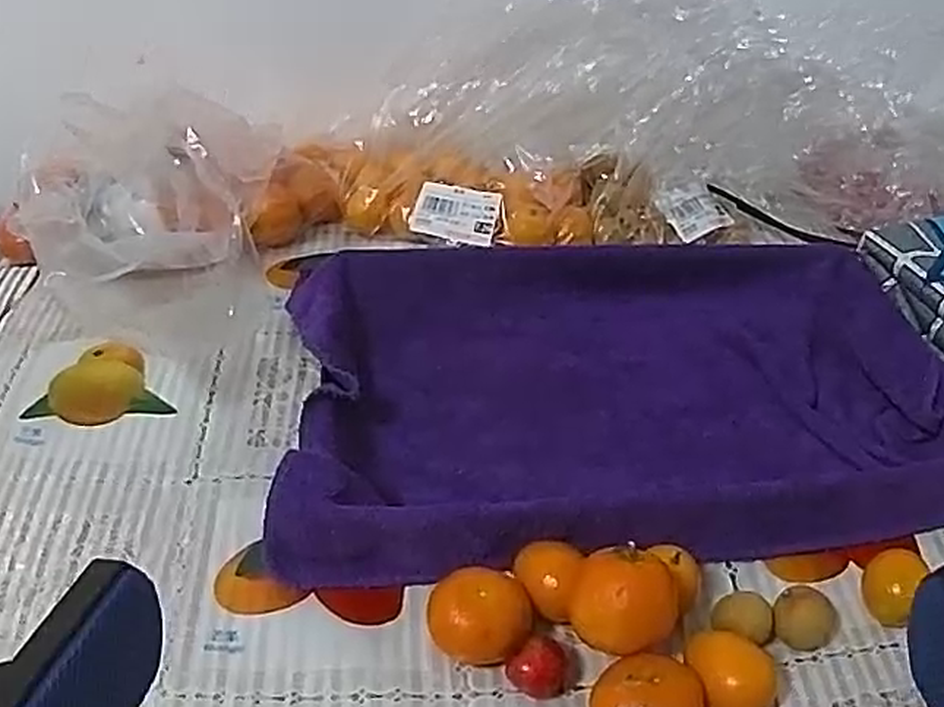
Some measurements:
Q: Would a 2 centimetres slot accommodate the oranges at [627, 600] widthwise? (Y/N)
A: N
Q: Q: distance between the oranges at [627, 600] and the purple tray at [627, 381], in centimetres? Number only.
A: 18.7
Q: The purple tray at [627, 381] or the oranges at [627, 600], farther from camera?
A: purple tray
